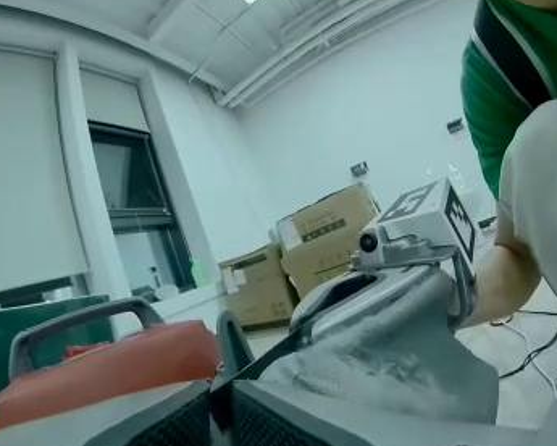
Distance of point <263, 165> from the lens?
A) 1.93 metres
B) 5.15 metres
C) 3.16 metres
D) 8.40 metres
C
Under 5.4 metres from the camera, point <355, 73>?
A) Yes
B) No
A
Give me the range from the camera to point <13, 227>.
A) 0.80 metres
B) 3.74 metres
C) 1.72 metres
A
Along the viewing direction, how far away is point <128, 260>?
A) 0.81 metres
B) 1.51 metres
B
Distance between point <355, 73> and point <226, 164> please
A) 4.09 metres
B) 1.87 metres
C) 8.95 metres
B
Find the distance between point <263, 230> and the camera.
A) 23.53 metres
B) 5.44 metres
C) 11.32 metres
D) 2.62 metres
D
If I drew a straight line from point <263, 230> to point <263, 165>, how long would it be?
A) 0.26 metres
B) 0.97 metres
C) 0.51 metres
B
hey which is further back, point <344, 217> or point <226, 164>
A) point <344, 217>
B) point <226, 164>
B
